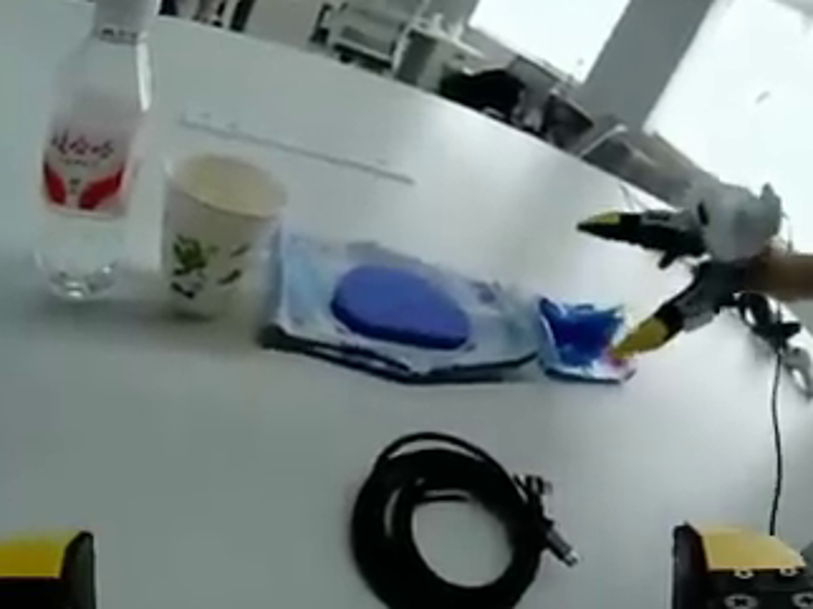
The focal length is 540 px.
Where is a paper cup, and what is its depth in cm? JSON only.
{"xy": [223, 203], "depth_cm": 27.4}
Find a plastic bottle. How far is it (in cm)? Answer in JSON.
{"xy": [104, 79], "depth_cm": 21.3}
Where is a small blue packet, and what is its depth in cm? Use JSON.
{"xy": [576, 332], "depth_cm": 46.0}
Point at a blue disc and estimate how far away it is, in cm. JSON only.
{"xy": [385, 304], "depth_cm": 38.3}
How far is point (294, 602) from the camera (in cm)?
20.1
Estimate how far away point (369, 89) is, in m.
0.976
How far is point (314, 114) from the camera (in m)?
0.712
